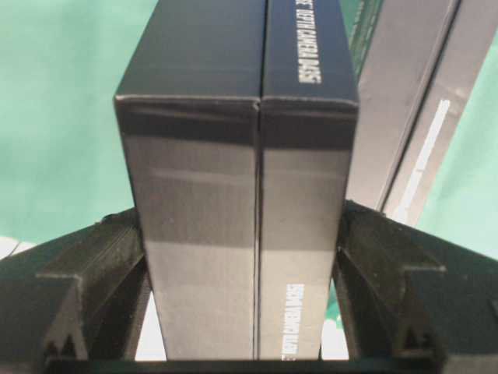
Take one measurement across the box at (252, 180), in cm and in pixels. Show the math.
True size ≈ 4.5 cm
Opposite edges: (130, 180), (347, 180)
Apparent size = 347 − 130 = 217 px
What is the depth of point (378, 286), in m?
0.111
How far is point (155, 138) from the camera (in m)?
0.098
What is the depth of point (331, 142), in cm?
9.7
